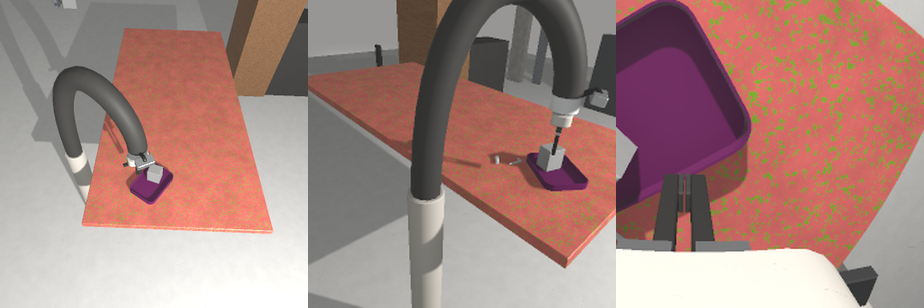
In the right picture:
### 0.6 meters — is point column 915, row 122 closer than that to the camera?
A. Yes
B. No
A

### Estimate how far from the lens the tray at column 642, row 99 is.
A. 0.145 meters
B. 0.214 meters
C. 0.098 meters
B

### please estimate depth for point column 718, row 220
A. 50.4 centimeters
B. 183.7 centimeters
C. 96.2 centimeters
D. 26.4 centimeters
D

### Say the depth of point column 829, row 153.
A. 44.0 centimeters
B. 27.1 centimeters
B

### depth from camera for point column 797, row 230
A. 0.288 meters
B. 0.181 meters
A

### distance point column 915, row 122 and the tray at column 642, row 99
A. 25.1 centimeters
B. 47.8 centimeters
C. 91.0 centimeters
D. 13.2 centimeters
A

